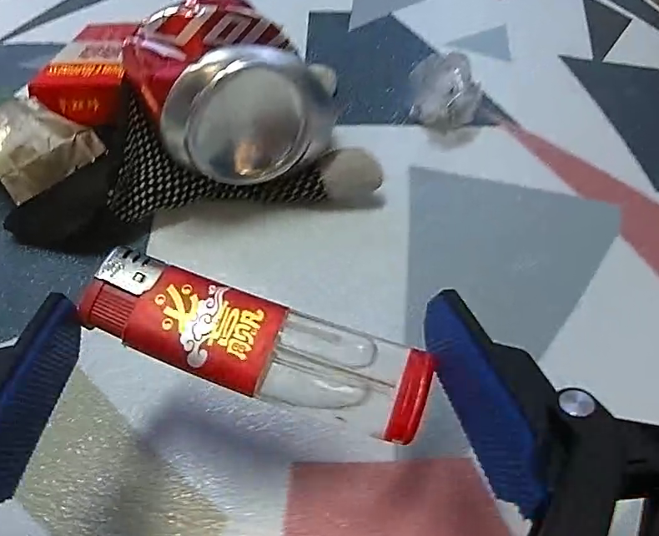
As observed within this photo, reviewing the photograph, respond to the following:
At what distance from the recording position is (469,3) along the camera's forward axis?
1.195 feet

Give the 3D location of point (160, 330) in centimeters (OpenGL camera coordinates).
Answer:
(-3.8, -1.5, -11.2)

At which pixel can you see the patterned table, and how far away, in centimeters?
(546, 233), 21.2 centimeters

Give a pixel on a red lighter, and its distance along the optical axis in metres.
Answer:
(254,346), 0.113 metres

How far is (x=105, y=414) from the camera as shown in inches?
5.94

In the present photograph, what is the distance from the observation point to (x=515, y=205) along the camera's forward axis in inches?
8.72

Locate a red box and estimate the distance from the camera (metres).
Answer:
[79,83], 0.211 metres

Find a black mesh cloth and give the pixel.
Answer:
[138,183]

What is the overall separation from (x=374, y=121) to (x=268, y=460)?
0.570 ft

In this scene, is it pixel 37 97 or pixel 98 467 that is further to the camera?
pixel 37 97

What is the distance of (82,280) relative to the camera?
18.1 centimetres

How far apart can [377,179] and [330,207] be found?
0.075 feet

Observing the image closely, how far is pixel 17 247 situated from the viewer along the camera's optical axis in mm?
186

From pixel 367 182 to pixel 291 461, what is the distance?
0.114 metres

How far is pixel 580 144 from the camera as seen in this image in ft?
0.829

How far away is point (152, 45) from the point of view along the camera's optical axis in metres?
0.197

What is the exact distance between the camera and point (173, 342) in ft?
0.367

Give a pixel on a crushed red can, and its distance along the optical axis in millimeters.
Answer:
[229, 99], 169 millimeters

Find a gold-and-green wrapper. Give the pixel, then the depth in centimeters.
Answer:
(29,145), 19.1 centimeters

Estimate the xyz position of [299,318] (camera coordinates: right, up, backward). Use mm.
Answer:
(-7, -12, -120)

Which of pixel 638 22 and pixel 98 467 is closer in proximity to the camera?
pixel 98 467

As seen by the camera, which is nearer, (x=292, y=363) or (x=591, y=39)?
(x=292, y=363)

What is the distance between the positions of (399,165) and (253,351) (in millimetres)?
146
